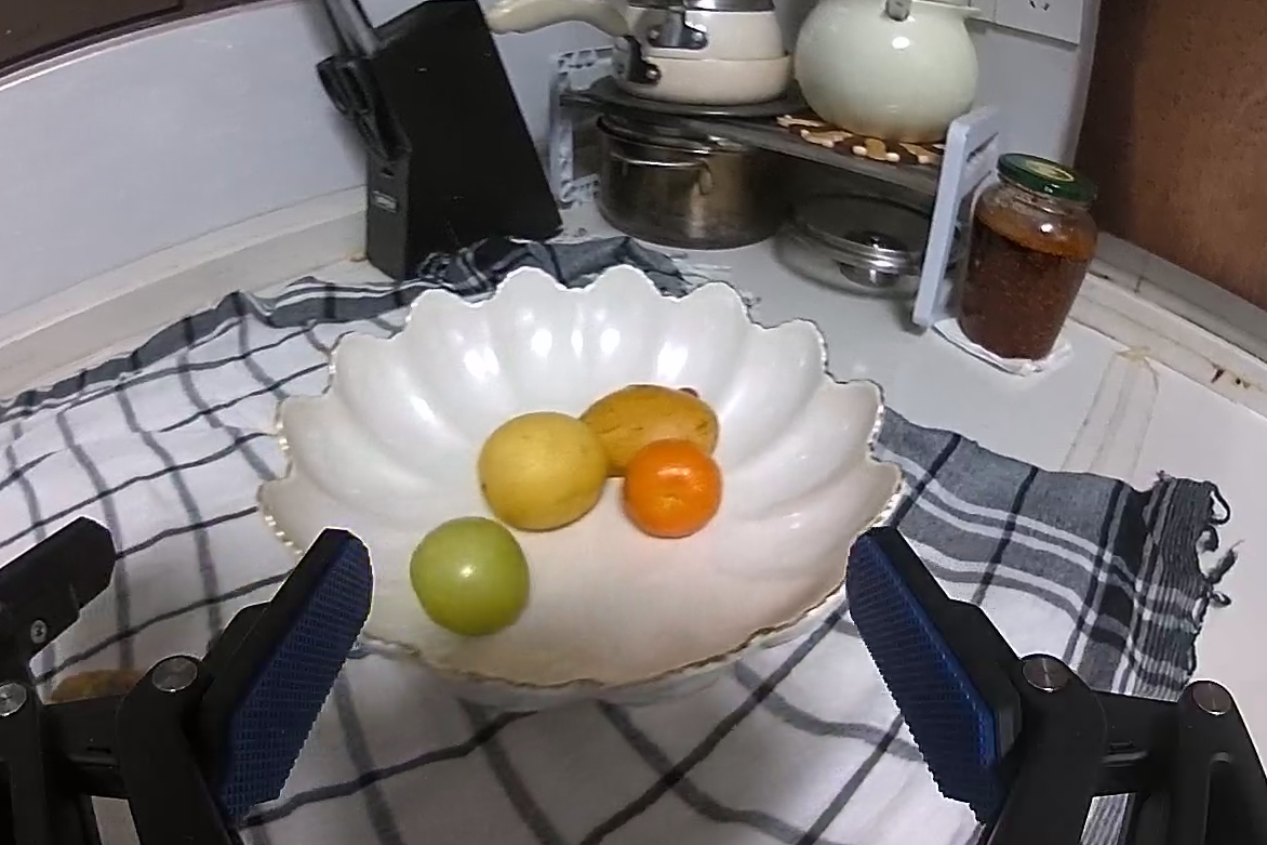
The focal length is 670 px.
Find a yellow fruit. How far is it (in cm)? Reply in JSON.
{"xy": [541, 465], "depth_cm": 28.9}
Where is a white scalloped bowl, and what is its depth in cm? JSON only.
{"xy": [630, 617], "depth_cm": 27.2}
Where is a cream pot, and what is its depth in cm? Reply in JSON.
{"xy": [882, 51], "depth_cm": 44.4}
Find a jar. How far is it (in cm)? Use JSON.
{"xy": [1032, 232], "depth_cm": 40.4}
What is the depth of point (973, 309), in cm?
46.7
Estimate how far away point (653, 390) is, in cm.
34.8
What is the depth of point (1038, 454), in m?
0.36
